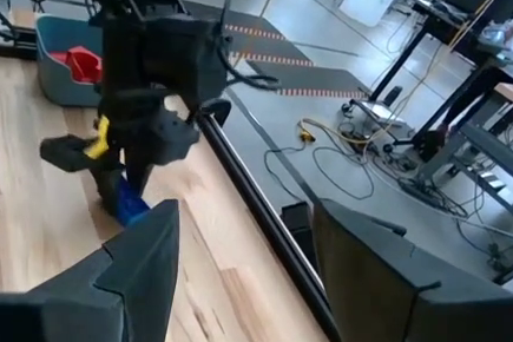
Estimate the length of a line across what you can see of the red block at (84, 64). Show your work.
Physical size: about 5.3 cm
Edge pixels: (84, 47), (84, 81)
Size in pixels = 81 - 47 = 34 px
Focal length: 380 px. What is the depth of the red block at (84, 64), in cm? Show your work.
Distance = focal length * physical size / size in pixels = 380 * 5.3 / 34 = 59.2 cm
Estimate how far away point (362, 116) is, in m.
3.47
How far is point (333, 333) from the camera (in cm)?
44.3
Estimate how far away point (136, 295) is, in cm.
6.6
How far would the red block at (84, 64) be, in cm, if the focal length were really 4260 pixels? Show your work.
Distance = focal length * physical size / size in pixels = 4260 * 5.3 / 34 = 664.1 cm
